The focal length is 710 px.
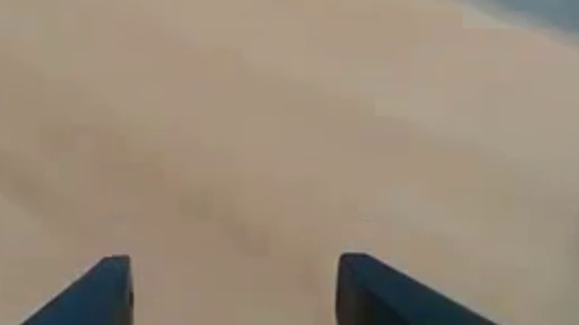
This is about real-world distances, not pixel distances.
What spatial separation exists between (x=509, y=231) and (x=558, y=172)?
2.9 centimetres

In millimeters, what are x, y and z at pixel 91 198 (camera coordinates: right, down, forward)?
(-70, 13, 241)

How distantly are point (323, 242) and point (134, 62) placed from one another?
9.6 centimetres

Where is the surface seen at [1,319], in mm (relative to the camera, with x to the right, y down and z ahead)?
(-95, 52, 222)

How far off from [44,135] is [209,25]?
75 mm

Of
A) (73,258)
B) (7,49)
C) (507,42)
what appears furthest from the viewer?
(507,42)

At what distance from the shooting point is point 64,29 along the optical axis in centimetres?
26.3

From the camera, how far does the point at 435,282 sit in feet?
0.81

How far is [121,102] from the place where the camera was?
0.26 meters

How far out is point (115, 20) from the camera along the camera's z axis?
0.27m

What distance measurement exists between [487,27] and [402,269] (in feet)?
0.33

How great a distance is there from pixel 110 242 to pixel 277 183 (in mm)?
61

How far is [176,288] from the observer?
0.766ft

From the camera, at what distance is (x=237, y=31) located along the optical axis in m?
0.27

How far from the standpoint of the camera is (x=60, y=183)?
0.24 m

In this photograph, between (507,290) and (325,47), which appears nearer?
(507,290)

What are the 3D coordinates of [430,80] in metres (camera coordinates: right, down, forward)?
(0.050, -0.030, 0.273)

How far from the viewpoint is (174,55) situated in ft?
0.87

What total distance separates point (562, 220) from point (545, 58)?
0.06 metres

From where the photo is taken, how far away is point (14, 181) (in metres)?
0.24

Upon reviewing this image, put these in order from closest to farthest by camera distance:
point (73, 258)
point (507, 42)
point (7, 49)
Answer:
1. point (73, 258)
2. point (7, 49)
3. point (507, 42)

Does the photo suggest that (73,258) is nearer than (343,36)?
Yes
